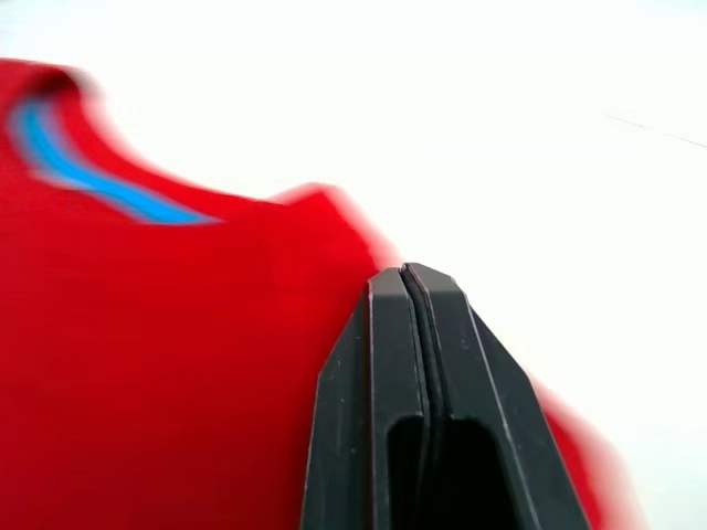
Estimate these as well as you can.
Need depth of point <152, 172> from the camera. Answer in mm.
147 millimetres
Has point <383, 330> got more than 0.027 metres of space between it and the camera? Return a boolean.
true
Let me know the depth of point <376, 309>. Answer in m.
0.069 metres
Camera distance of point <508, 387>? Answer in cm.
5.8 centimetres
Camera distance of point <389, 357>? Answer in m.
0.061 metres
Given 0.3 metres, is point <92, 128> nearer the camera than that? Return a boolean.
true
